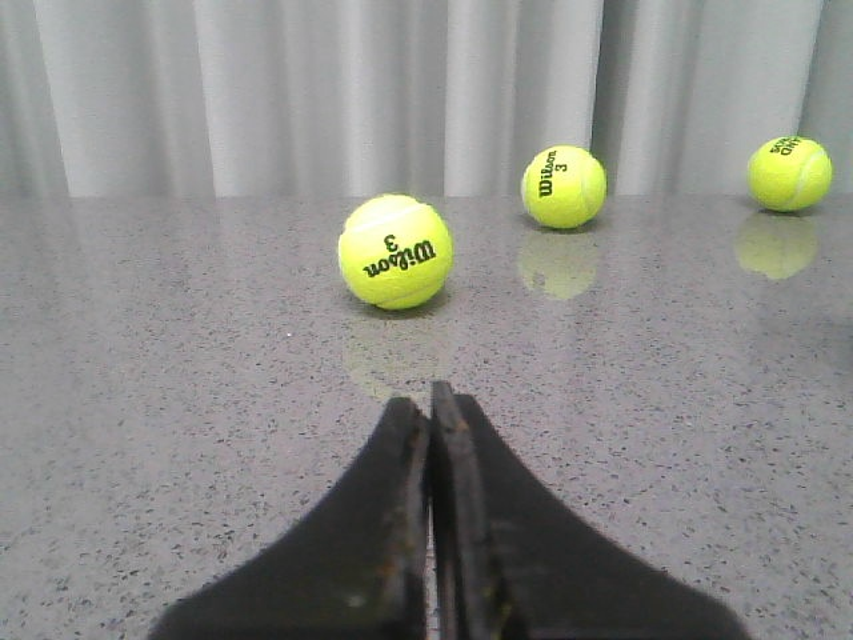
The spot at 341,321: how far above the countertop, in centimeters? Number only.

0.0

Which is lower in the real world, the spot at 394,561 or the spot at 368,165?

spot at 368,165

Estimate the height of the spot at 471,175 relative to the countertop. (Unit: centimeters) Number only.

1.8

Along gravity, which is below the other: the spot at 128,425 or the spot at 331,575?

spot at 128,425

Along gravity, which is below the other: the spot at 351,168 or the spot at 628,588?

spot at 351,168

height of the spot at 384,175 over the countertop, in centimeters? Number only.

1.9

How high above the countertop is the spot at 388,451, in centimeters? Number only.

9.9

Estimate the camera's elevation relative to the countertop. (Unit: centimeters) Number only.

15.8

